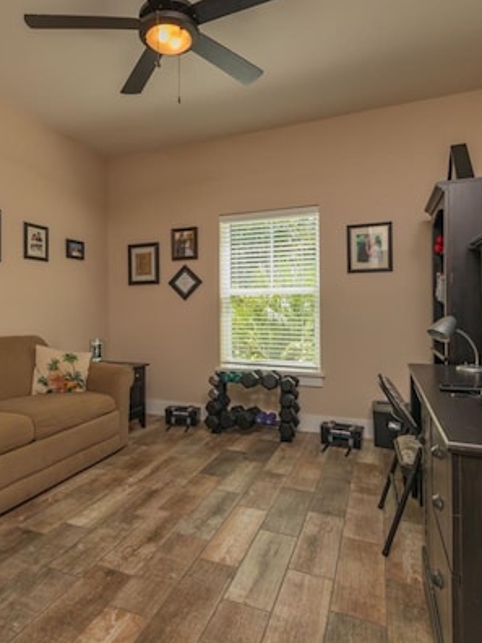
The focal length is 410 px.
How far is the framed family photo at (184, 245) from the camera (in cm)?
432.0
